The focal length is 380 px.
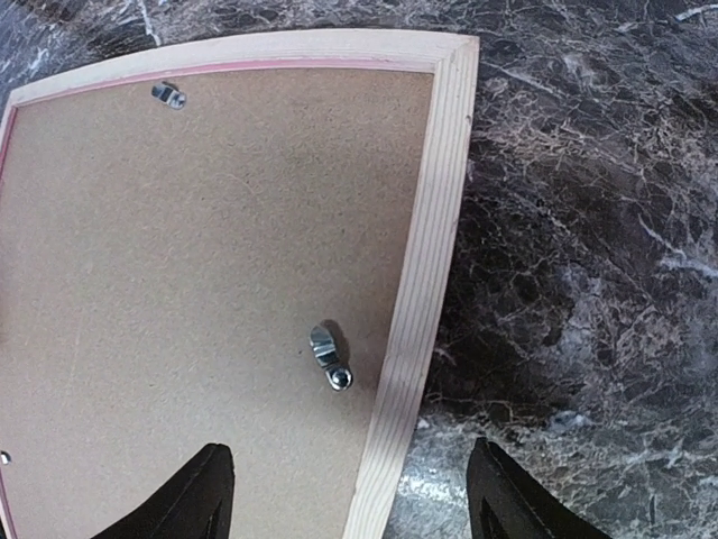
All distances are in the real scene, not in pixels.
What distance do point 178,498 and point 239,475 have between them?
9.1cm

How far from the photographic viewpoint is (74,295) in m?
0.176

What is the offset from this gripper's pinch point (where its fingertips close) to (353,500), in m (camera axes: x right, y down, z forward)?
(0.002, 0.040, 0.041)

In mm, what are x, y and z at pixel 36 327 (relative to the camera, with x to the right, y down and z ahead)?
(-198, 36, 186)

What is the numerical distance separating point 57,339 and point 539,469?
254 mm

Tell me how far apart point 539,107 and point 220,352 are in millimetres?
159

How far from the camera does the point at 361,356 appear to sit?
13.7 centimetres

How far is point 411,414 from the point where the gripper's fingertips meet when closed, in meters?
0.045

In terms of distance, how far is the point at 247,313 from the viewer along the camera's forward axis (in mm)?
148

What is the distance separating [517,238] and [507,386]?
0.174ft

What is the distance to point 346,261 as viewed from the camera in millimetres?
140

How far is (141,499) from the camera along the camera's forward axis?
159 millimetres

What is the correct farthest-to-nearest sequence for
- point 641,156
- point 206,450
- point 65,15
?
point 65,15 → point 641,156 → point 206,450

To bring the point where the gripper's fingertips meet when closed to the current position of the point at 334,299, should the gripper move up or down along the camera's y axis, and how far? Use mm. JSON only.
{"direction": "up", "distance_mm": 41}

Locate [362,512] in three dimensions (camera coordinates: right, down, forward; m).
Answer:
(0.006, 0.098, 0.134)

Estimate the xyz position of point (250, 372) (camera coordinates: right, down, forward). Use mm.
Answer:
(-39, 41, 147)

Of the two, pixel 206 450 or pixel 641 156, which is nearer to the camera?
pixel 206 450

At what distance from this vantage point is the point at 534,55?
124 mm

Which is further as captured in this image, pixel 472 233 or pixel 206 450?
pixel 472 233

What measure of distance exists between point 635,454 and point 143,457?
223 mm

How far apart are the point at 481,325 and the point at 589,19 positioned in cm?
13.8

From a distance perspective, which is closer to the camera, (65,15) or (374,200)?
(374,200)

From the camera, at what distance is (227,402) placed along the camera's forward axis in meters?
0.149

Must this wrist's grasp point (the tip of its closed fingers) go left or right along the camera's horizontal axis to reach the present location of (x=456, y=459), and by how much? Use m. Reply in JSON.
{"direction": "right", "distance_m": 0.040}

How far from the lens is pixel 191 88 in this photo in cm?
16.2

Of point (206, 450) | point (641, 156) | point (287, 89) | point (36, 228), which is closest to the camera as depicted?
point (206, 450)

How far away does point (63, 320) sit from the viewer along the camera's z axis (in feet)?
0.584
